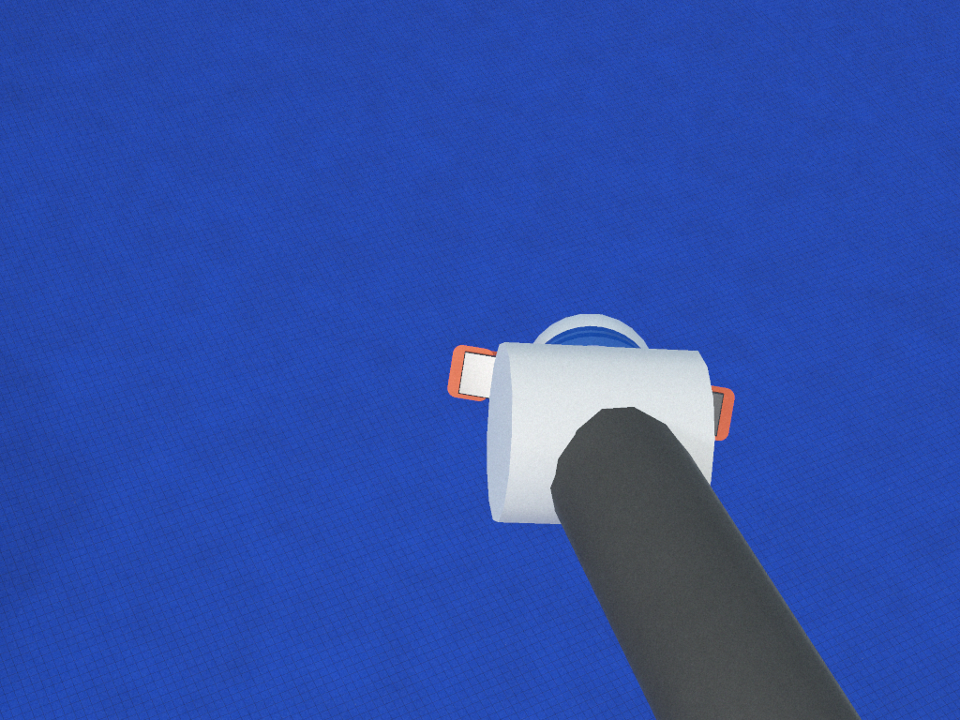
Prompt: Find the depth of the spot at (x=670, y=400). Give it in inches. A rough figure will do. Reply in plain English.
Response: The spot at (x=670, y=400) appears at a camera distance of 18 inches.

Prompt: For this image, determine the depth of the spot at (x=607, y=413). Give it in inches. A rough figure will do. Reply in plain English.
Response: Looking through the camera, the spot at (x=607, y=413) is about 18 inches away.

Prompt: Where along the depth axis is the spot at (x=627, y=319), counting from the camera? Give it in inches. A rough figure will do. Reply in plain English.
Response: The distance from the camera to the spot at (x=627, y=319) is 88 inches.

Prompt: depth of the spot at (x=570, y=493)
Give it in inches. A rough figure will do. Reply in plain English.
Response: From where the picture was taken, the spot at (x=570, y=493) is about 18 inches away.

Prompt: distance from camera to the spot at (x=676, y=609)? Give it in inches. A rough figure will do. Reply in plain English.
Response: The depth of the spot at (x=676, y=609) is 15 inches.

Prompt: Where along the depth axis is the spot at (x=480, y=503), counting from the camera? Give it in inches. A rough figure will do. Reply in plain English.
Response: In camera coordinates, the spot at (x=480, y=503) has a depth of 78 inches.

